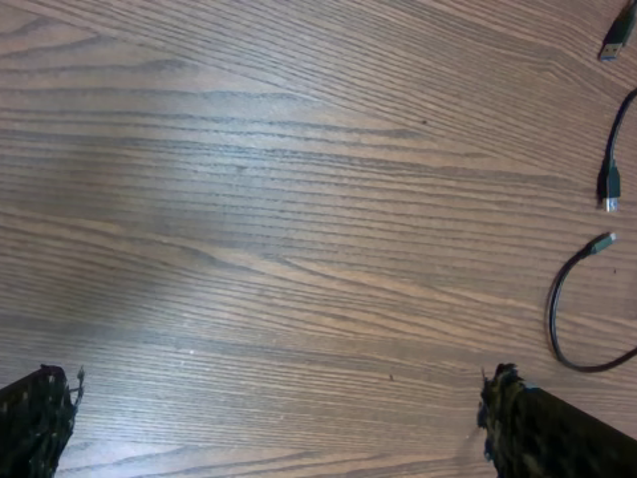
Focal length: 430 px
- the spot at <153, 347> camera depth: 311 millimetres.
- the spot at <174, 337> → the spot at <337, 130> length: 199 millimetres.
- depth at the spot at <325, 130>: 327 millimetres.
